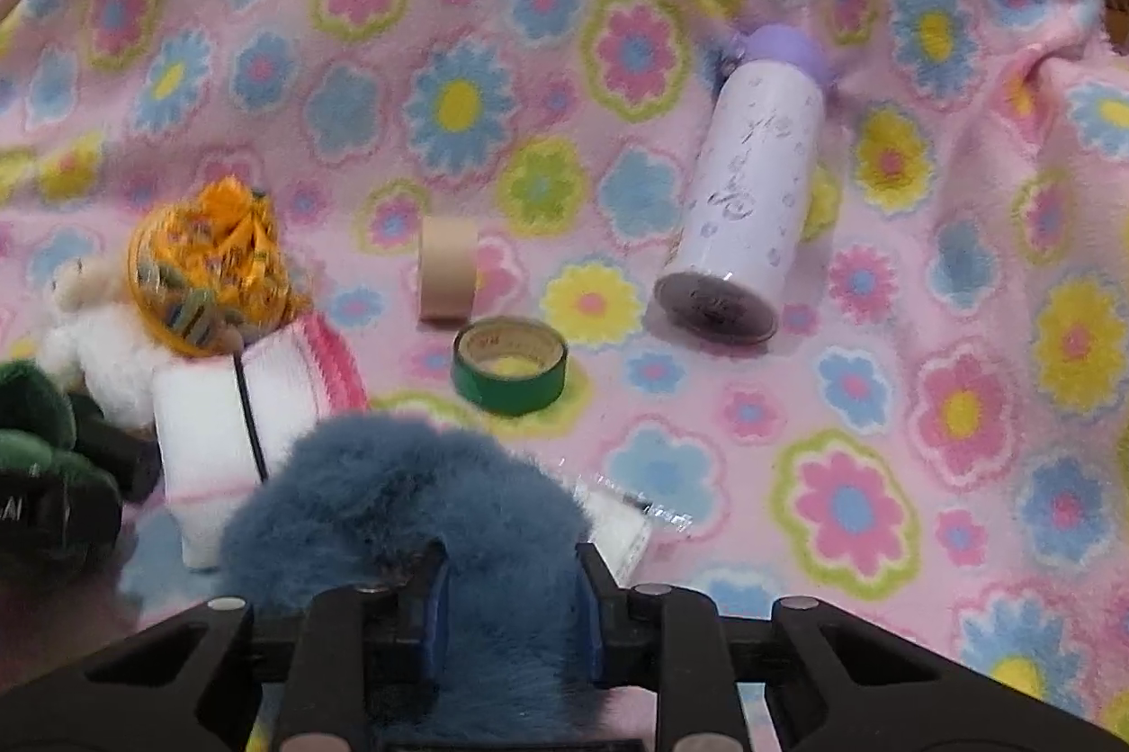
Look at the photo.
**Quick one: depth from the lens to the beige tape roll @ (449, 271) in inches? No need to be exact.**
~11 inches

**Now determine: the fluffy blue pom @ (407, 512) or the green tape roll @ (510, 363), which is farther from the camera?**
the green tape roll

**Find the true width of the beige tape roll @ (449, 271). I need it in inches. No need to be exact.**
~1 inch

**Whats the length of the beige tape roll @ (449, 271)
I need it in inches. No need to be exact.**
~2 inches

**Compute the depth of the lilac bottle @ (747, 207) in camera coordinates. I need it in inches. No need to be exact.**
~11 inches

